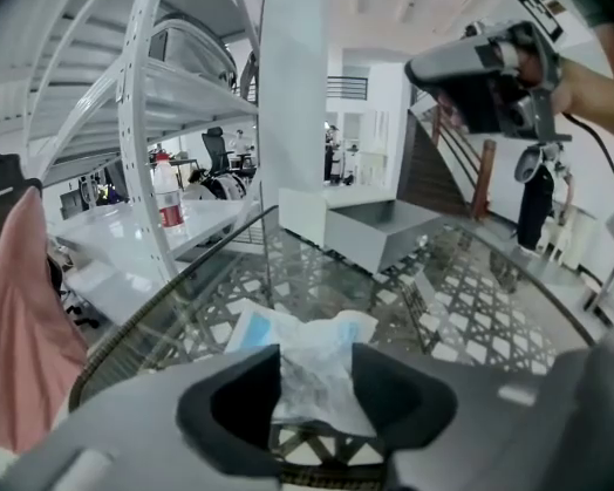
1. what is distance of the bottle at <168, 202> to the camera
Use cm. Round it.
39 centimetres
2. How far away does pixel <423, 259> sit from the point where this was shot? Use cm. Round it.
29 centimetres
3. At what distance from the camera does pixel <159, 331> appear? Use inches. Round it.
6 inches
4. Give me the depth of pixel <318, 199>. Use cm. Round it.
29 centimetres
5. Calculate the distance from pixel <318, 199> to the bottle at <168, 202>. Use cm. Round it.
40 centimetres
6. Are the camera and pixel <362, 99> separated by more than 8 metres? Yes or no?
no
